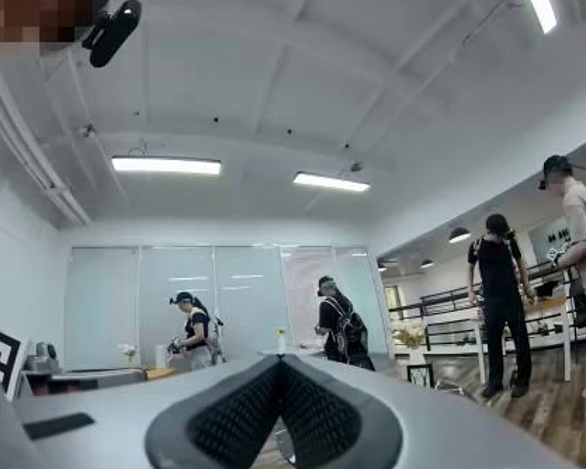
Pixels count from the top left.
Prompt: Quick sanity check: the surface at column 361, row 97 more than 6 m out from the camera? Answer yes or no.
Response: no

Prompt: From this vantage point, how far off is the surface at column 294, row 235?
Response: 3.90 m

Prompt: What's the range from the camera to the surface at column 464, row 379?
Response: 1.77 m

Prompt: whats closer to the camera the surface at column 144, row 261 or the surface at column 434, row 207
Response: the surface at column 144, row 261

